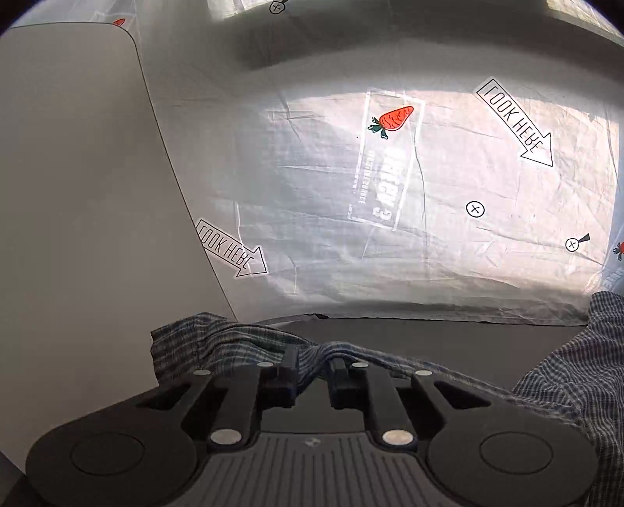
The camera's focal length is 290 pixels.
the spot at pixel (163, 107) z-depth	40.3 cm
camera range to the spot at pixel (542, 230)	36.0 cm
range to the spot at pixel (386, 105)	35.5 cm
